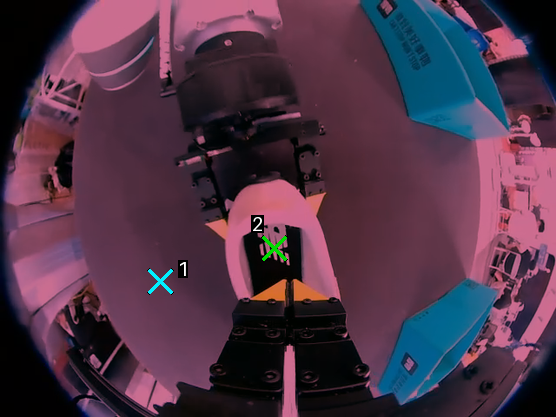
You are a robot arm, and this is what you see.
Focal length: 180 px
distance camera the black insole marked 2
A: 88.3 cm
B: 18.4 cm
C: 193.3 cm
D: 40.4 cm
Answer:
B: 18.4 cm
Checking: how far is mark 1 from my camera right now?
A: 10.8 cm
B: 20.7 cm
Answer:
B: 20.7 cm
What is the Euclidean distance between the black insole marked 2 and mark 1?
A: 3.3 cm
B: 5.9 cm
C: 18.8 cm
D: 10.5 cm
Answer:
C: 18.8 cm
